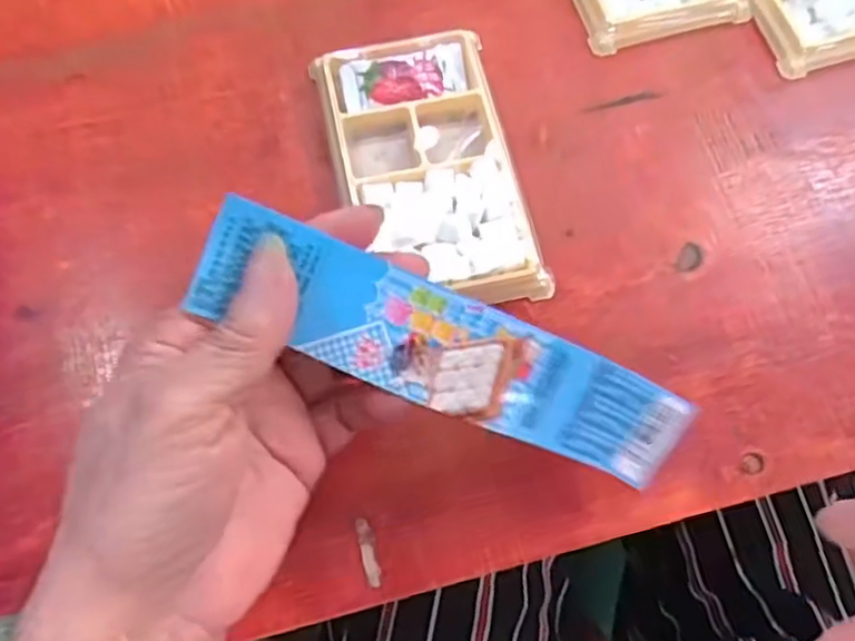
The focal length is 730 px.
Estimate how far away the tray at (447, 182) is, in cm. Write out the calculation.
Edges: (409, 38), (491, 302)
Physical span ≈ 12.1 cm
Apparent span = √((491 − 409)² + (302 − 38)²) = 276 px
Distance = focal length × physical span / apparent span = 730 × 12.1 / 276 = 32.0 cm
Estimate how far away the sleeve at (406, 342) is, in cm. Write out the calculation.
Edges: (205, 248), (679, 440)
Physical span ≈ 16.5 cm
Apparent span = √((679 − 205)² + (440 − 248)²) = 511 px
Distance = focal length × physical span / apparent span = 730 × 16.5 / 511 = 23.6 cm
